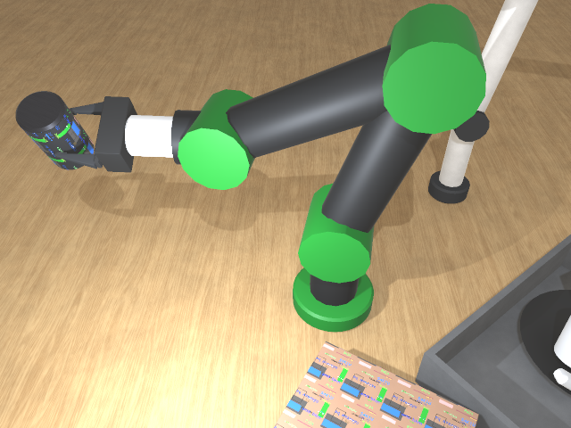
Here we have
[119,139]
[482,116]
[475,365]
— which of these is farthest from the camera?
[482,116]

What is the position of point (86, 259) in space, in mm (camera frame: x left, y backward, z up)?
(375, -917, -86)

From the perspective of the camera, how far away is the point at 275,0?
6.620 ft

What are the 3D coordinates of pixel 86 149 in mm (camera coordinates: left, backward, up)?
(304, -746, 99)

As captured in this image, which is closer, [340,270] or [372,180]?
[372,180]

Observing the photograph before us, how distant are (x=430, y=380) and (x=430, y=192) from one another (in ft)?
1.532

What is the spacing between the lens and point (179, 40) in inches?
67.10

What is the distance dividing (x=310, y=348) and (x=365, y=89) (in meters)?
0.419

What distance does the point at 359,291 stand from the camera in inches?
32.02

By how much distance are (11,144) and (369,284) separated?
0.957 m

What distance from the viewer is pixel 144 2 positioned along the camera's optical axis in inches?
79.04

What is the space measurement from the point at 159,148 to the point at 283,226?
0.358 m

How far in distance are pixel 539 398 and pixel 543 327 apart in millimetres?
126

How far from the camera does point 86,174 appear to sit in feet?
3.673

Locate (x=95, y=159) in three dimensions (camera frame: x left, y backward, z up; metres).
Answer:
(0.269, -0.693, 0.078)

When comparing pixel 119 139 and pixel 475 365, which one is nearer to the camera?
pixel 119 139

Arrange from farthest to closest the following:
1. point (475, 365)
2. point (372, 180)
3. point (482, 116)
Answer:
point (482, 116) > point (475, 365) > point (372, 180)

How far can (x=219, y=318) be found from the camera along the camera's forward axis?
0.815 m

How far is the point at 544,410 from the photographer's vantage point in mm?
690

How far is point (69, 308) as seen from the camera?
0.833m

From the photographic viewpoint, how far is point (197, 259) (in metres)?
0.918

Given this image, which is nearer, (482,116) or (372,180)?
(372,180)

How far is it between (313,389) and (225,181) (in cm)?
31.1
